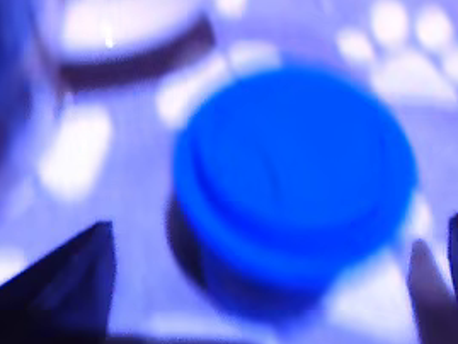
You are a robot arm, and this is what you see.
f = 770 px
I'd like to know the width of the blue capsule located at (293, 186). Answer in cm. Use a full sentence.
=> Edge to edge, the blue capsule located at (293, 186) spans 3.5 centimetres.
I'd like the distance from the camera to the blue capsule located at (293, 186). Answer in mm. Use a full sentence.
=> Seen from the camera, the blue capsule located at (293, 186) lies at a depth of 108 millimetres.
